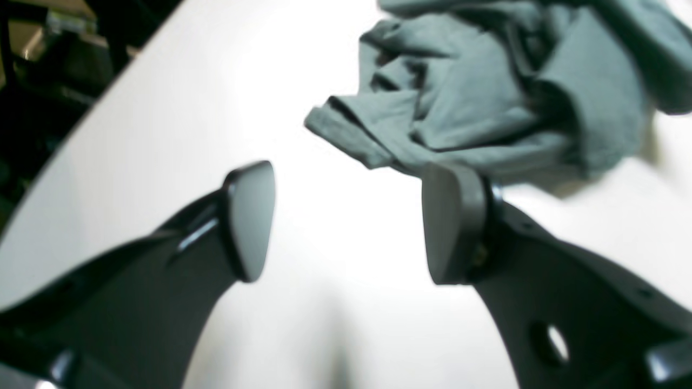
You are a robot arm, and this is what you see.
Question: Is it the spot at x=273, y=312 or the spot at x=94, y=156 that's farther from the camera?
Answer: The spot at x=94, y=156.

Question: What's the distance to the spot at x=507, y=159 from the camera position?
Answer: 8.5 inches.

Question: how far past the spot at x=327, y=284 is the spot at x=160, y=153, depth-wise
Answer: 1.6 inches.

Question: How much more remote from the camera is the spot at x=417, y=185 than the spot at x=434, y=359?
Answer: 1.7 inches.

Question: How far is the spot at x=507, y=159 located from the spot at x=160, y=153?
Answer: 10.7 inches.

